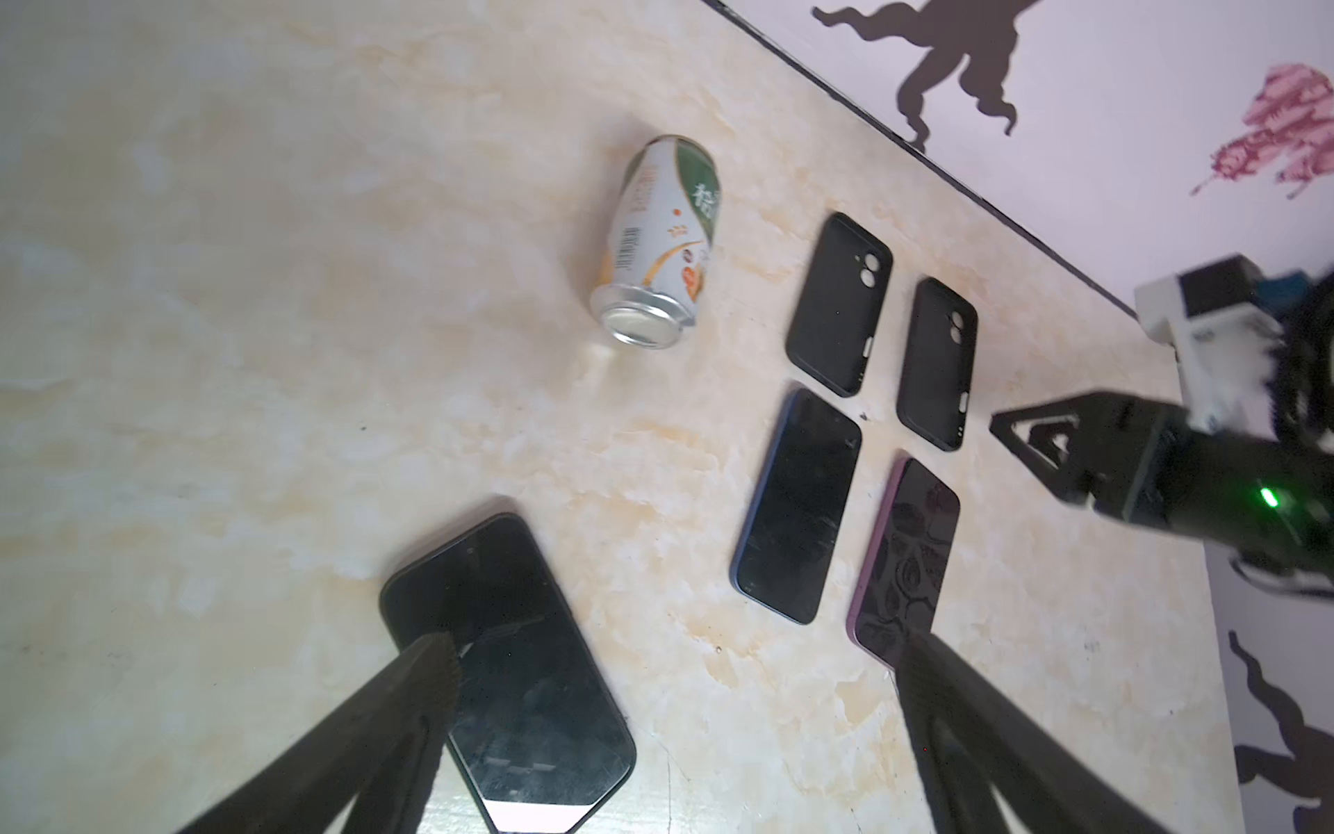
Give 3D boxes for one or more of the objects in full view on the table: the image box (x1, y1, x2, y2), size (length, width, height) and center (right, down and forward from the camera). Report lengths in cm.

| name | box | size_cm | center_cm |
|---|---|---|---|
| white beverage can | [591, 136, 721, 348] | [11.1, 5.6, 6.6] | [-1.2, -9.7, 28.9] |

